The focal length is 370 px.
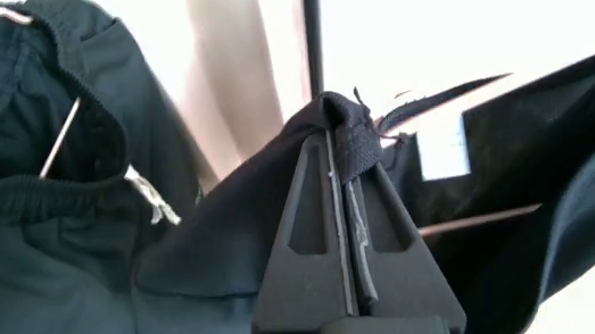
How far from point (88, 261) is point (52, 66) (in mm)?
190

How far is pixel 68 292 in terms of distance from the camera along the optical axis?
29.3 centimetres

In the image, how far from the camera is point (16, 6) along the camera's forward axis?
316 millimetres

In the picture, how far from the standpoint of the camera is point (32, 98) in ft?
1.17

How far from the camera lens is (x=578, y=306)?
1.16 m

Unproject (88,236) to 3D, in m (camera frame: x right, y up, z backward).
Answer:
(-0.187, -0.063, -0.336)

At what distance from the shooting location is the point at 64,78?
36.5 centimetres

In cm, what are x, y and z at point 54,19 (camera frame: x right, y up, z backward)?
(-22.4, 13.6, -34.0)

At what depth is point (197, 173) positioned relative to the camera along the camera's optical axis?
700 millimetres

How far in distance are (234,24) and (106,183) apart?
334mm

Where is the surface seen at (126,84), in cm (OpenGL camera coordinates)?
(-19.4, 9.4, -42.2)

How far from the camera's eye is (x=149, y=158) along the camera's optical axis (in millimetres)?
460

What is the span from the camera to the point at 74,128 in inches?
14.88

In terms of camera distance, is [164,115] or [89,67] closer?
[89,67]

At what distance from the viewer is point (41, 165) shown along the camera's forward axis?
14.47 inches

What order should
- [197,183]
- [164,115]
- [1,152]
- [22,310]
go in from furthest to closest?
1. [197,183]
2. [164,115]
3. [1,152]
4. [22,310]

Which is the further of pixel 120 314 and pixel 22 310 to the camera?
pixel 120 314

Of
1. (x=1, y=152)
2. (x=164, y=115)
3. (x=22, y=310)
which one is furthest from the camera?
(x=164, y=115)

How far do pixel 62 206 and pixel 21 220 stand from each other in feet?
0.10

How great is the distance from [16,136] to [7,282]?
6.25 inches

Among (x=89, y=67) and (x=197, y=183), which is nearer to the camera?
(x=89, y=67)

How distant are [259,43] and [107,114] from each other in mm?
314

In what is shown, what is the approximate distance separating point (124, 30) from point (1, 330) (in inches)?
12.58
